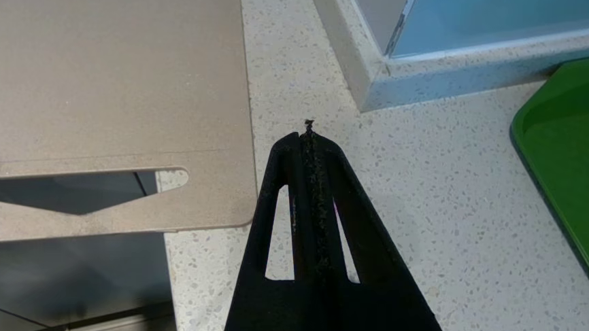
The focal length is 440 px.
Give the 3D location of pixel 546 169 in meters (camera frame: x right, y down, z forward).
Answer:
(0.199, 0.003, 0.362)

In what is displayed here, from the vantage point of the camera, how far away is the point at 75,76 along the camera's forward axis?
0.356 metres

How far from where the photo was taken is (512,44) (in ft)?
1.200

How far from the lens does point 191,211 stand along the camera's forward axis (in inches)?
12.22

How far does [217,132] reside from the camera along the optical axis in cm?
34.3

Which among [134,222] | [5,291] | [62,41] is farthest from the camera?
[5,291]

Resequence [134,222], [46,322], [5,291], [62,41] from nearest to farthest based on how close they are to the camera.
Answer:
[134,222], [62,41], [5,291], [46,322]

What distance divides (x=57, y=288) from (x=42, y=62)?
20.98 inches

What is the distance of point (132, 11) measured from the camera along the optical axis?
15.58 inches

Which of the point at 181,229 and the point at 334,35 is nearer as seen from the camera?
the point at 181,229

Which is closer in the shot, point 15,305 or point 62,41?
point 62,41

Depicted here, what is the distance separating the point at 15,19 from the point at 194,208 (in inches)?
10.12

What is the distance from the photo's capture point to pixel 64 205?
1.035 ft

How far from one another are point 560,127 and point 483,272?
156 mm

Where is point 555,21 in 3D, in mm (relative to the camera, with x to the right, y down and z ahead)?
(205, -114, 358)

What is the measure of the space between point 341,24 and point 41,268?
573 mm

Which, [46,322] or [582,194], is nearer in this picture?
[582,194]

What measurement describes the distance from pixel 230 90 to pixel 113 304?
768 mm

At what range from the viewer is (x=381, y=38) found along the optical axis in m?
0.338

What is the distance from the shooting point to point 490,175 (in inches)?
14.01

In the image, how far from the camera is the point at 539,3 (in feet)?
1.093

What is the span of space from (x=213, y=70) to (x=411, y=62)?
0.163 metres

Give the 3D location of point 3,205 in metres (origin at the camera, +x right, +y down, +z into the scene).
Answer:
(-0.209, 0.029, 0.298)
